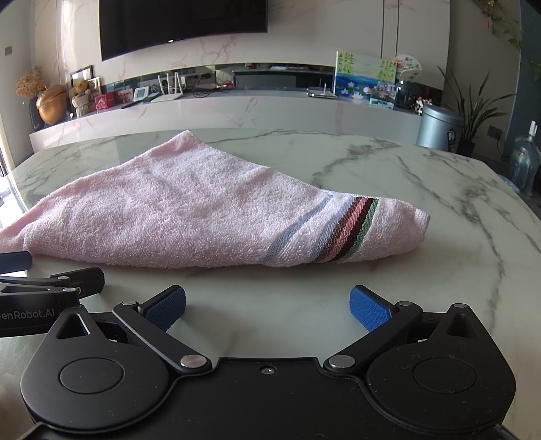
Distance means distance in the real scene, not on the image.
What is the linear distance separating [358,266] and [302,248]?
51 millimetres

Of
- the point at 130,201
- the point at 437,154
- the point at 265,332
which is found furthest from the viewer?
the point at 437,154

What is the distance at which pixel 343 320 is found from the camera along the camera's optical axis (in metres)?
0.14

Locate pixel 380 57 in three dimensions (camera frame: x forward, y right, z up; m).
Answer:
(1.197, 0.694, 1.054)

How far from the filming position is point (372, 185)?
272mm

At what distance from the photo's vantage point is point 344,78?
1.30 metres

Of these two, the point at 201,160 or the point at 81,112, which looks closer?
the point at 201,160

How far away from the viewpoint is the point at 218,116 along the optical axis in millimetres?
1348

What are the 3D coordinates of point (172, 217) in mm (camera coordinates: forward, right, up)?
(172, -68, 7)

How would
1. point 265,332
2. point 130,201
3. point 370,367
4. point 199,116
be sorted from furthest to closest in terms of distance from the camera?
point 199,116
point 130,201
point 265,332
point 370,367

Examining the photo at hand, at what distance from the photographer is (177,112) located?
1.34 meters

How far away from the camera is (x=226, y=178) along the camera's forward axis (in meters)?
0.23

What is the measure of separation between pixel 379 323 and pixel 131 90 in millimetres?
2038

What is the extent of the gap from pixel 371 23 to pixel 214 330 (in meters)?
1.72

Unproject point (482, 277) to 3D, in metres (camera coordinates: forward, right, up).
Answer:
(0.159, 0.187, -0.043)

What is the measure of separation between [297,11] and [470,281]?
63.78 inches

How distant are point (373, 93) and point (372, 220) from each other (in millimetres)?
1459

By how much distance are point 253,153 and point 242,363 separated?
0.31 metres

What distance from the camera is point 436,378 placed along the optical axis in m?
0.04

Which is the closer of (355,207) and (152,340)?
(152,340)

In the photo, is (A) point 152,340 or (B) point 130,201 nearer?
(A) point 152,340

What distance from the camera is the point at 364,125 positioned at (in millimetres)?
1278

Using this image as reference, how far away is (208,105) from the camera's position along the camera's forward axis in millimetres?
1309
